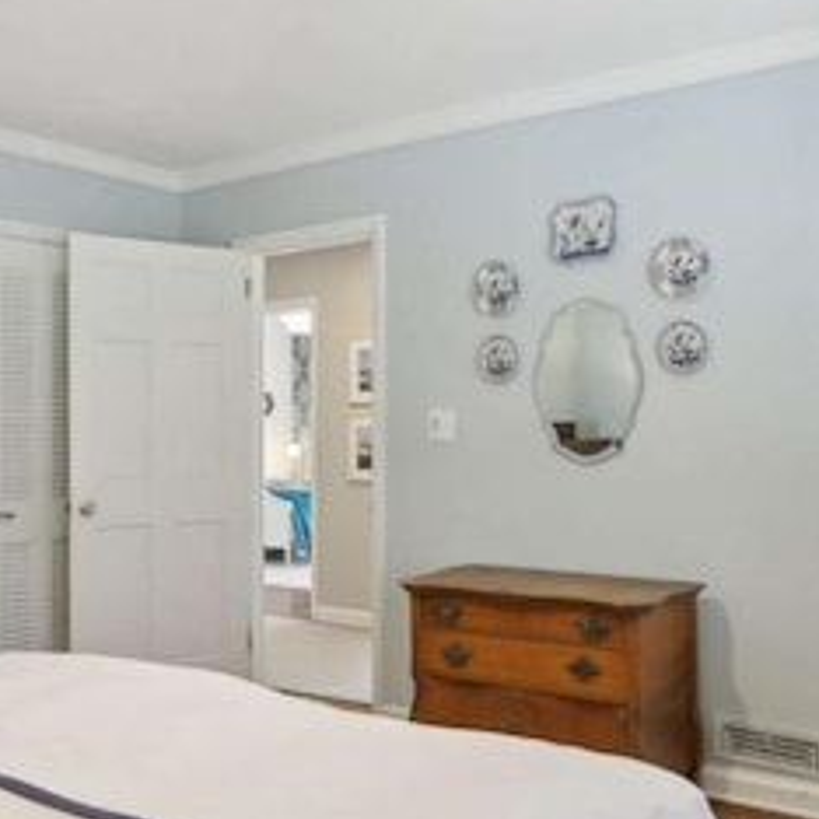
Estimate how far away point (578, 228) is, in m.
3.578
